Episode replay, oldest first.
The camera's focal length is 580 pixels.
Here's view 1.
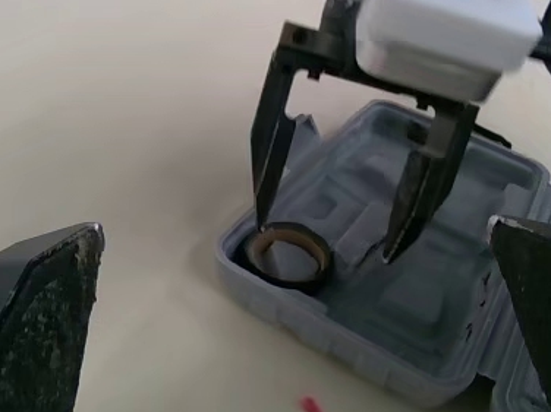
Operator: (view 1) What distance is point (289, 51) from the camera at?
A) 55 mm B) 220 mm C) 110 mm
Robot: B)
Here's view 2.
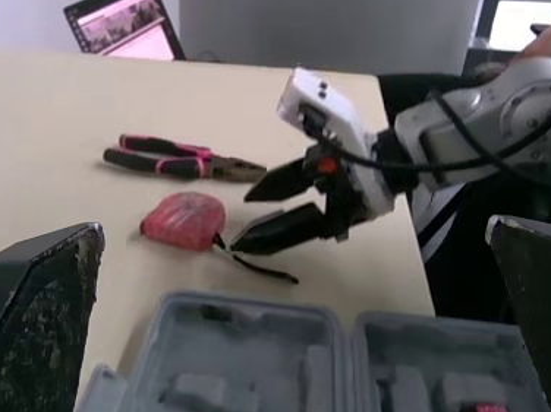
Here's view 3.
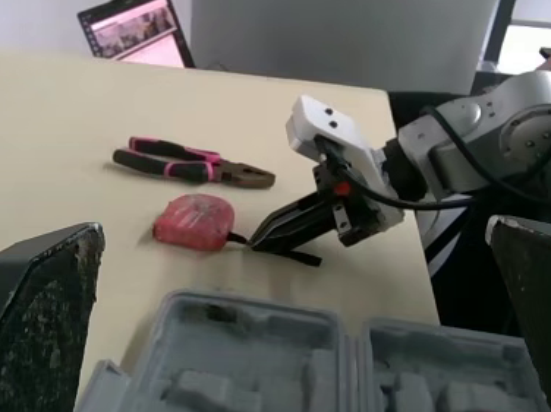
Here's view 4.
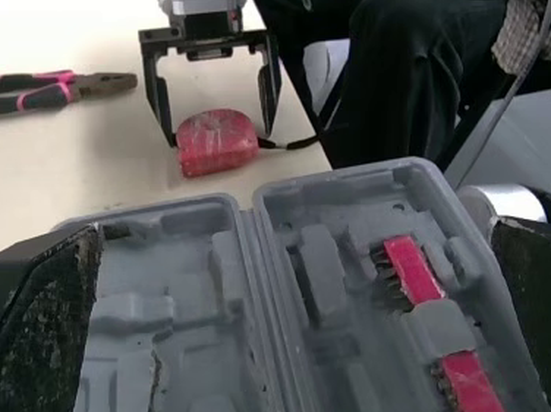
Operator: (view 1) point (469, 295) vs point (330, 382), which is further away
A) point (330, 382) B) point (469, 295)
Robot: B)
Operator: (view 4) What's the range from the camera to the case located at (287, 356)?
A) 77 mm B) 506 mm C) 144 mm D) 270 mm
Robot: D)
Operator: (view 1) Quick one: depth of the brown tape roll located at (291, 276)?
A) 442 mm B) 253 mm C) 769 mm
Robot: B)
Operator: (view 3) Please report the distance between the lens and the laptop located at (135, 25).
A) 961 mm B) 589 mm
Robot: A)
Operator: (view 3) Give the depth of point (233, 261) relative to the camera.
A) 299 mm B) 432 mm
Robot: B)
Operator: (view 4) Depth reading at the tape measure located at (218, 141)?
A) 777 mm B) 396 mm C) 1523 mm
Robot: B)
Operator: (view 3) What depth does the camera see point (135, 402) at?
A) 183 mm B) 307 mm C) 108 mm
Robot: B)
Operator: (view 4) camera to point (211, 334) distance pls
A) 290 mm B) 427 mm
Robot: A)
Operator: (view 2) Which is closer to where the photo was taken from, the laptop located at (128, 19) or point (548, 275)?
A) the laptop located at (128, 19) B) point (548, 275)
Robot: B)
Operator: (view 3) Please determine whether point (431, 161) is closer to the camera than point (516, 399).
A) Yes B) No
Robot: B)
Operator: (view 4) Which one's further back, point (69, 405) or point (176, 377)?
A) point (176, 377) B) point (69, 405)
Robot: A)
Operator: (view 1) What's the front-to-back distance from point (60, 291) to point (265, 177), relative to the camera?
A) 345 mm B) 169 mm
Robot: B)
